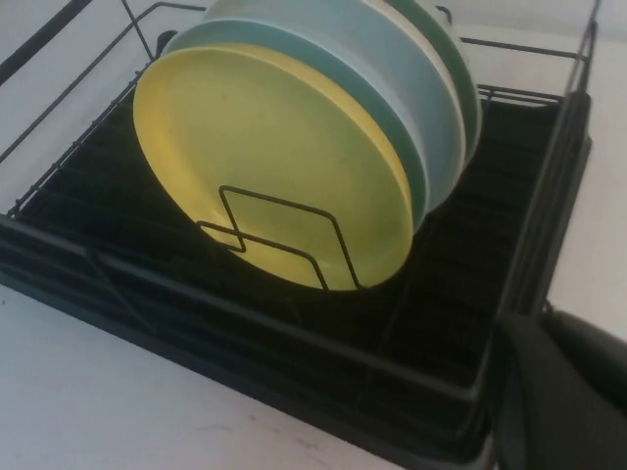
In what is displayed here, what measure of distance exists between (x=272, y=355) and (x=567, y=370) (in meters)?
0.315

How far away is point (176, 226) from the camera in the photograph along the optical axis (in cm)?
48.0

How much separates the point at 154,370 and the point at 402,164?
23.8 centimetres

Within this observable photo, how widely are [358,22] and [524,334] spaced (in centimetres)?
24.7

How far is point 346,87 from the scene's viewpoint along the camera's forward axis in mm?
307

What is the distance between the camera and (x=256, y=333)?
0.401 m

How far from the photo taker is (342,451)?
36.9cm

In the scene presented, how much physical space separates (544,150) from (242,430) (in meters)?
0.315

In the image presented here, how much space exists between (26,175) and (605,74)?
54.1cm

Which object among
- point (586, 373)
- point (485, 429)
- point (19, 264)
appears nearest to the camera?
point (586, 373)

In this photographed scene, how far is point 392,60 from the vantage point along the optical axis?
12.38 inches

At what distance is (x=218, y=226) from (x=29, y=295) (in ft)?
0.616

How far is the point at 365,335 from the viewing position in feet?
1.295

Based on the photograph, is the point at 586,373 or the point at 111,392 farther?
the point at 111,392

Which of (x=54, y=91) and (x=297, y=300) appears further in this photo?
(x=54, y=91)

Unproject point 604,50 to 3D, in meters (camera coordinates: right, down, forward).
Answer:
(0.279, -0.179, 0.557)

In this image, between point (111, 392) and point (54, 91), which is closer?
point (111, 392)

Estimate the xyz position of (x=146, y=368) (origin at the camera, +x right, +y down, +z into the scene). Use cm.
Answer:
(-11.6, 9.3, 43.5)

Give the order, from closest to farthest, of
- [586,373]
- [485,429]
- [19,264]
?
[586,373] → [485,429] → [19,264]

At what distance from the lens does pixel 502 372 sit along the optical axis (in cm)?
10.8

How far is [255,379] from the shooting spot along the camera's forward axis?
392 millimetres

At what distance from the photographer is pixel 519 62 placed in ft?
1.866

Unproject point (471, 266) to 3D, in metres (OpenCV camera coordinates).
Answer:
(0.115, 0.017, 0.410)
